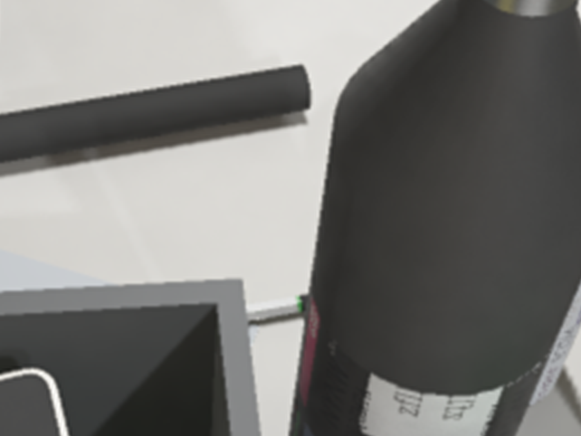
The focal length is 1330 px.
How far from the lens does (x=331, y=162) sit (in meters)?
0.399

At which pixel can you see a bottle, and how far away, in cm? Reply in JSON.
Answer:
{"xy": [450, 247], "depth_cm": 37.1}

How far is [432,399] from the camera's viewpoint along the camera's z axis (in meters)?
0.434

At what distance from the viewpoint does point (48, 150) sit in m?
0.670

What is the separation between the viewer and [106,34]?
74.1 centimetres

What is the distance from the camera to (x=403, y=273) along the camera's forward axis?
0.388 m

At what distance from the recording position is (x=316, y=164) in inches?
27.29
